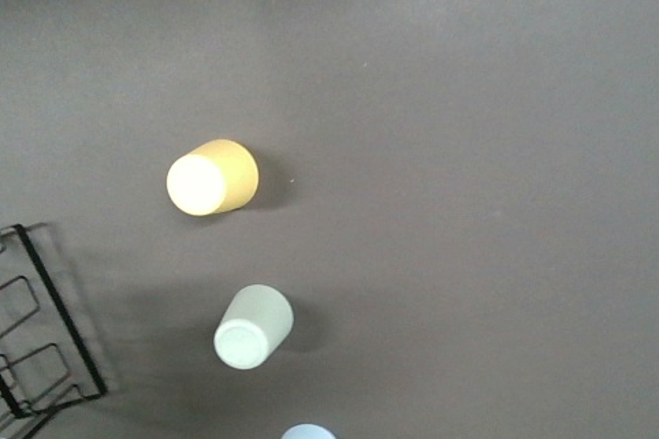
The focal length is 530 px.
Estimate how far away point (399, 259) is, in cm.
58.2
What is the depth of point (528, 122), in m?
0.526
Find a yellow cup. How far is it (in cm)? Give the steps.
Pixel: (213, 179)
Endpoints: (201, 146), (223, 211)
Size in pixels = √((223 - 201)² + (211 - 146)²) = 69 px
Physical size ≈ 6.6 cm
Depth = focal length × physical size / size in pixels = 530 × 6.6 / 69 = 50.7 cm
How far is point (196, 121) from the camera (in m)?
0.555
